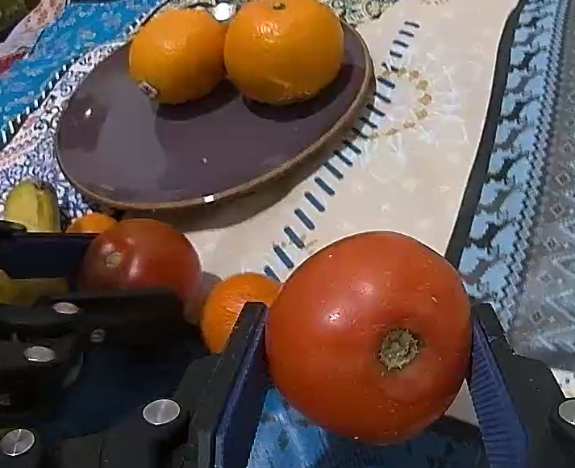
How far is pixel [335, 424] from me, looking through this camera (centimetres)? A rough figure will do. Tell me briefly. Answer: Approximately 10 cm.
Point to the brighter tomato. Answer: [368, 336]
